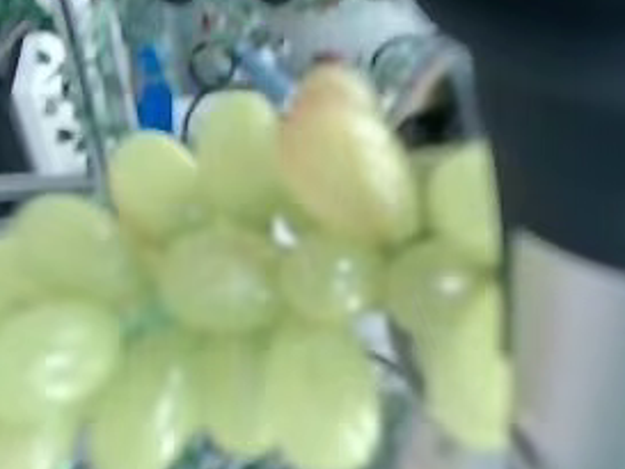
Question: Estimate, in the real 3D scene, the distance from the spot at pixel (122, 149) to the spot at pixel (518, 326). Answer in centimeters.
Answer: 10.4 centimeters

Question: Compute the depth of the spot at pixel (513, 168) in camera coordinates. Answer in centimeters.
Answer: 9.5 centimeters

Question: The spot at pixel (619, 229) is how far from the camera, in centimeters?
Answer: 9.4 centimeters

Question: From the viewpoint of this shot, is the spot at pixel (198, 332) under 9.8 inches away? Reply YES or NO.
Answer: YES

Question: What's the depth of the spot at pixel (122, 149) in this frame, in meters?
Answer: 0.175 meters

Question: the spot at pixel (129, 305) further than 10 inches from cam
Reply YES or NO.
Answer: NO

